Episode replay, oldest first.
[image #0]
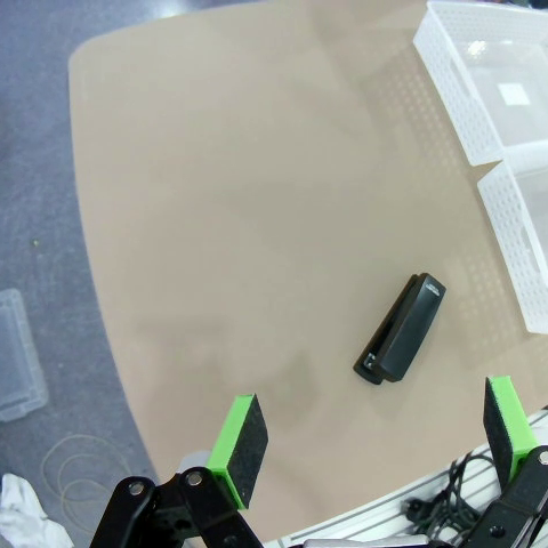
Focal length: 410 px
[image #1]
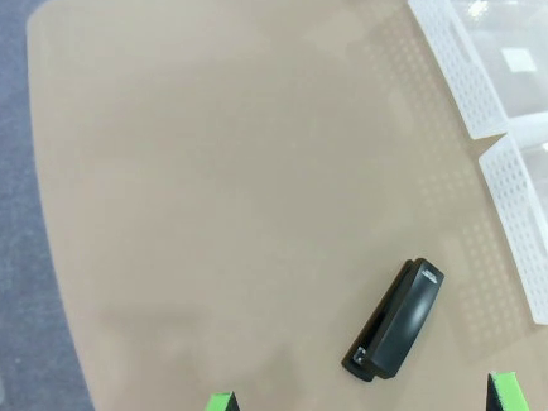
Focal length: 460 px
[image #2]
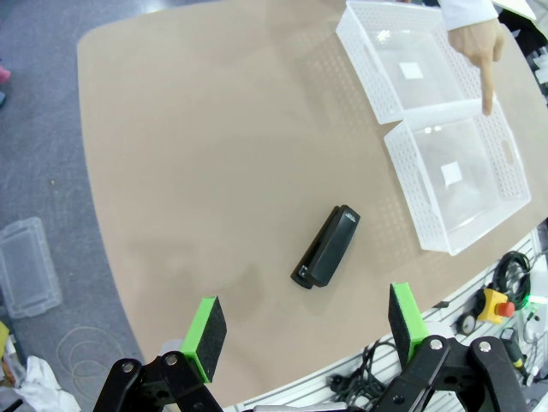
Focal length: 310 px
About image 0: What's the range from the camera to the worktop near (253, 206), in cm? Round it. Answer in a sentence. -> The distance from the camera to the worktop near (253, 206) is 40 centimeters.
